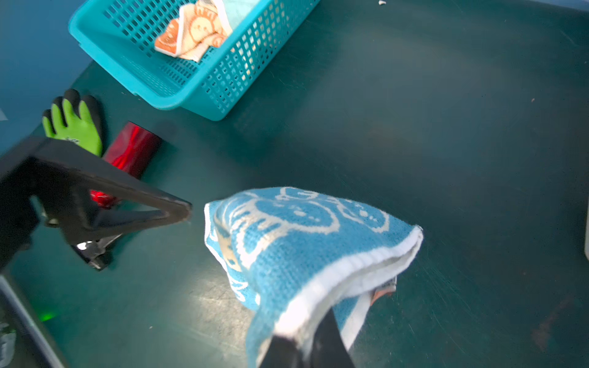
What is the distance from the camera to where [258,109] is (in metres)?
0.326

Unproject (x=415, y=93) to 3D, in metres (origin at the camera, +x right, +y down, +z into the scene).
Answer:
(0.166, -0.099, 0.287)

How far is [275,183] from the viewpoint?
0.286 meters

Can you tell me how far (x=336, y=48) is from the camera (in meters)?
0.333

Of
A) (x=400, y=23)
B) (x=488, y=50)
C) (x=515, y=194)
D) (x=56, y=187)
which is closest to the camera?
(x=56, y=187)

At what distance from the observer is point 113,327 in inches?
10.57

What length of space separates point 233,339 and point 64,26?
60.5 cm

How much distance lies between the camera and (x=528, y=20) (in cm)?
28.7

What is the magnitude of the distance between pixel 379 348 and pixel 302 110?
28.7 centimetres

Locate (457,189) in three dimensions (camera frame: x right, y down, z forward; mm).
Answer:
(191, 22, 243)

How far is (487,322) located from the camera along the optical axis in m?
0.205

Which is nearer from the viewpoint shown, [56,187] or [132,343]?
[56,187]

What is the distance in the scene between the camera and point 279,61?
0.345m

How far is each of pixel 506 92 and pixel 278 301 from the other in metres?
0.364

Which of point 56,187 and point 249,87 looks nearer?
point 56,187

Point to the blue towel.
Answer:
[306,243]

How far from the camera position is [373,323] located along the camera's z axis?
8.70 inches

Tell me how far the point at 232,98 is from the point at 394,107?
23.5 centimetres
